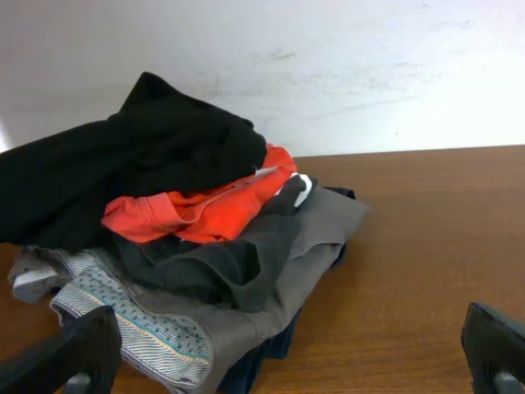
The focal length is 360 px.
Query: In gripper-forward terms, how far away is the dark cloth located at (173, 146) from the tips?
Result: Approx. 19 centimeters
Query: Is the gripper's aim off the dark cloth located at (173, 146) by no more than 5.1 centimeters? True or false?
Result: False
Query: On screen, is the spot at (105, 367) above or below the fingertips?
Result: Below
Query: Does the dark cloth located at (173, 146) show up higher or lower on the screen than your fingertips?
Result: Higher
